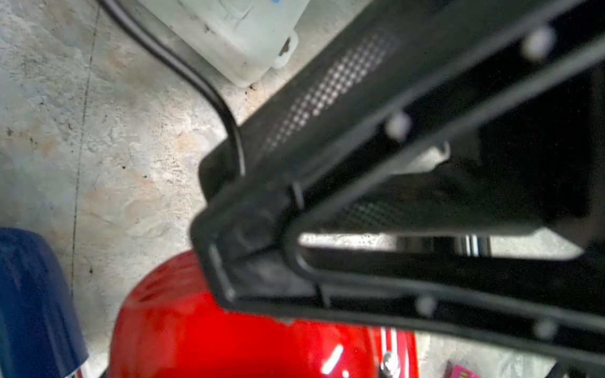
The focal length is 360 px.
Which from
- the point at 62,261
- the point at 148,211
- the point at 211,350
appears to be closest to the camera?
the point at 211,350

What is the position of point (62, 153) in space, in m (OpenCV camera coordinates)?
(-0.104, -0.014, 0.139)

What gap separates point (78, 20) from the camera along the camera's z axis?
0.484 feet

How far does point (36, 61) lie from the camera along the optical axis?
0.136 m

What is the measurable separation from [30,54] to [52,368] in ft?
0.391

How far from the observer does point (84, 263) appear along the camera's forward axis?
5.53 inches

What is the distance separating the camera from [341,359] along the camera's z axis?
0.228ft

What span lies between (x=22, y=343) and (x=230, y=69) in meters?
0.138

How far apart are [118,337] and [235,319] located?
0.026 metres

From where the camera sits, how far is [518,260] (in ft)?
0.229

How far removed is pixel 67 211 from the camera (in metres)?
0.139

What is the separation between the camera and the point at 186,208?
168 millimetres

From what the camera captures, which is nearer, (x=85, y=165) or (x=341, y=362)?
(x=341, y=362)

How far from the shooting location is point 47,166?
0.136 meters

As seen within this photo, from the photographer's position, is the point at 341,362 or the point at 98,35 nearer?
the point at 341,362

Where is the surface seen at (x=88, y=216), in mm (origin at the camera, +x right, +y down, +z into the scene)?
(-94, 11, 143)

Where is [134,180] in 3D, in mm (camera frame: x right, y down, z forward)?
(-79, -4, 155)

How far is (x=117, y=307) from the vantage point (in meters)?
0.146

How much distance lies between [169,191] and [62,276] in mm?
57

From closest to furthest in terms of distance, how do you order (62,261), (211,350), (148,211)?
(211,350) < (62,261) < (148,211)

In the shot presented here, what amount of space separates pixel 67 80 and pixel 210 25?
69 millimetres

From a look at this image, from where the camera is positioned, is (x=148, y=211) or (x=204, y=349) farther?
(x=148, y=211)
